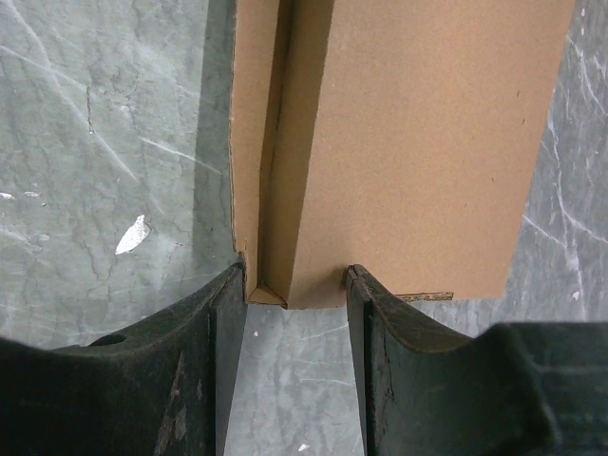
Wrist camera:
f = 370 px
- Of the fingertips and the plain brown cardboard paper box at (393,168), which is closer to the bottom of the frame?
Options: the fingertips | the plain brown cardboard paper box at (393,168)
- the fingertips
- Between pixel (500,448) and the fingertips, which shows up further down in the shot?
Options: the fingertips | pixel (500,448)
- pixel (500,448)
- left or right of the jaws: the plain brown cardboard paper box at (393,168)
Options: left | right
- right
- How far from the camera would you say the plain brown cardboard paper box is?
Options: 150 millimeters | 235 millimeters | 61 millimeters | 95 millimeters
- 150 millimeters
